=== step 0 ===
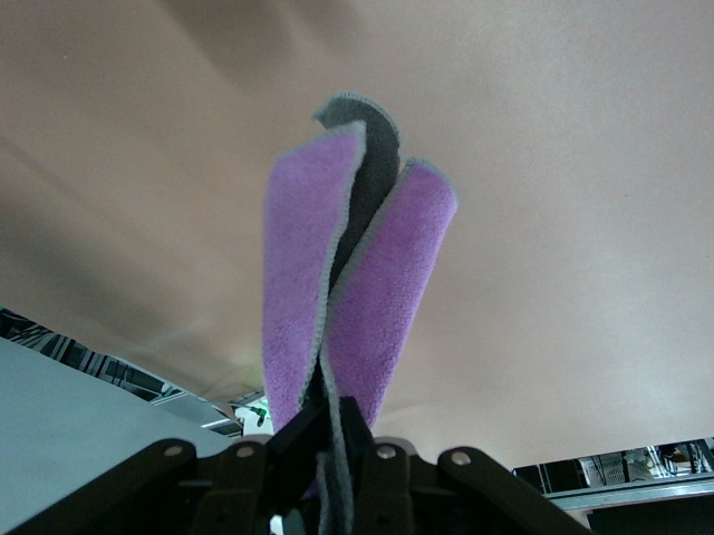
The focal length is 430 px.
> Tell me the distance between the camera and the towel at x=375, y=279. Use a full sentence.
The towel at x=375, y=279 appears at a camera distance of 6.9 in.
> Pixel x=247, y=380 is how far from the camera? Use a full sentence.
The scene depth at pixel x=247, y=380 is 33.1 in.
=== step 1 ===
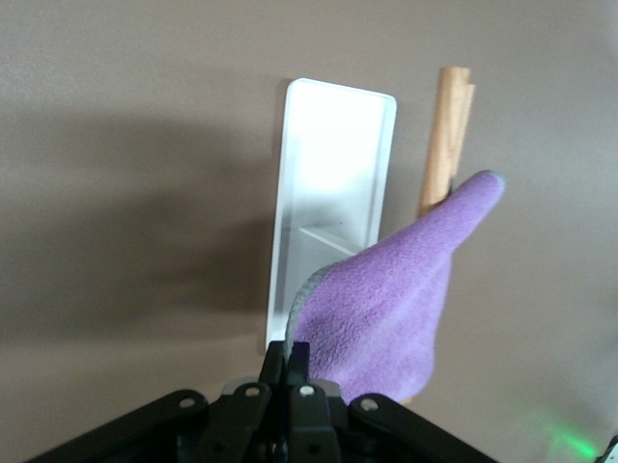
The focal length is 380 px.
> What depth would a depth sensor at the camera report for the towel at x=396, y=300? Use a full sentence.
Along the camera's viewing axis, the towel at x=396, y=300 is 7.3 in out.
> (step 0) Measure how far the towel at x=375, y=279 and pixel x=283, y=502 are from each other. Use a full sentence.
The estimated distance from pixel x=283, y=502 to the towel at x=375, y=279 is 3.9 in.
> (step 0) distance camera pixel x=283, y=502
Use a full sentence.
The z-distance from the camera to pixel x=283, y=502 is 3.6 in.
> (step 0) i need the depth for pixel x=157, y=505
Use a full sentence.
The depth of pixel x=157, y=505 is 3.8 in.
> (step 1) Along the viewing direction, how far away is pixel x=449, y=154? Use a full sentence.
Pixel x=449, y=154 sits 8.2 in from the camera.
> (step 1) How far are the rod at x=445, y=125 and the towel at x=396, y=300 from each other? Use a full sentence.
The rod at x=445, y=125 and the towel at x=396, y=300 are 3.9 in apart.
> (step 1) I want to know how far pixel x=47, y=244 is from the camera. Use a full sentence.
The camera is separated from pixel x=47, y=244 by 9.2 in.
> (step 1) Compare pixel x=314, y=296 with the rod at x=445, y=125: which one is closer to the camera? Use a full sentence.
From the camera's viewpoint, the closer of pixel x=314, y=296 and the rod at x=445, y=125 is pixel x=314, y=296.
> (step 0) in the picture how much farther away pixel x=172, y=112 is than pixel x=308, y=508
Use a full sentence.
The front-to-back separation from pixel x=308, y=508 back to pixel x=172, y=112 is 11.5 in.
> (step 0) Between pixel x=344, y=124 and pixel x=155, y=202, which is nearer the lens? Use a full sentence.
Comparing pixel x=155, y=202 and pixel x=344, y=124, the smaller distance from the camera belongs to pixel x=344, y=124.
